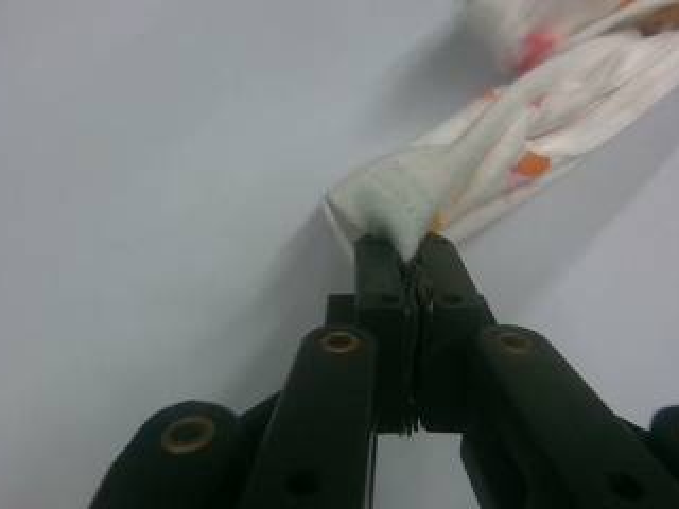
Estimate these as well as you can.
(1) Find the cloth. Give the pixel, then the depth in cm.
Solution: (406, 196), 10.5 centimeters
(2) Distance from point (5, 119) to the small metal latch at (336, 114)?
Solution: I can't tell, because I don't see any small metal latch.
